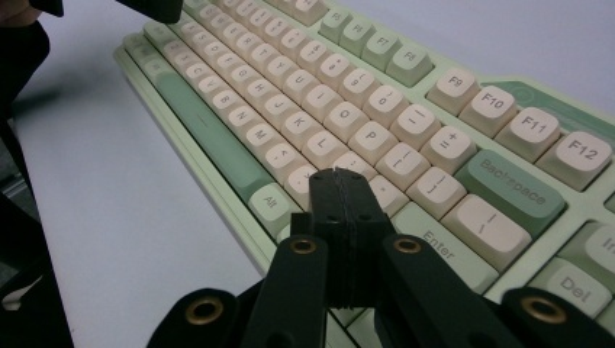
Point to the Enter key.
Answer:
(435, 242)

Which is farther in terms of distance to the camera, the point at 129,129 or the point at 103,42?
the point at 103,42

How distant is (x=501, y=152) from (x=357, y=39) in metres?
0.097

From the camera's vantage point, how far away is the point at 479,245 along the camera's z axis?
0.383ft

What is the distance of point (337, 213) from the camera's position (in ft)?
0.245

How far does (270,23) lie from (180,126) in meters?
0.089

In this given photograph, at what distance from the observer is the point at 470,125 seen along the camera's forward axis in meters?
0.145

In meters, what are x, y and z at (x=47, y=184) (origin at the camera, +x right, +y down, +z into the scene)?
(-0.179, 0.008, 0.215)

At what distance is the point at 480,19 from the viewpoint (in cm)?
22.2

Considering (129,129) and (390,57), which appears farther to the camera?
(129,129)

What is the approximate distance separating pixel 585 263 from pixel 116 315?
201 mm

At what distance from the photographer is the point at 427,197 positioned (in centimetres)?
12.9

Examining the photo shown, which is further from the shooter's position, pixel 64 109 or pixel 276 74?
pixel 64 109

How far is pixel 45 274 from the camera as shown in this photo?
30.3cm

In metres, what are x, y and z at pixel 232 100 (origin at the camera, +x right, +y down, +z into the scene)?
(-0.043, -0.042, 0.182)

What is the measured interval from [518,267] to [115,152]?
0.241m

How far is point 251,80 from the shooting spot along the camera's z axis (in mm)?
188

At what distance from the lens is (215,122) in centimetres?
17.7
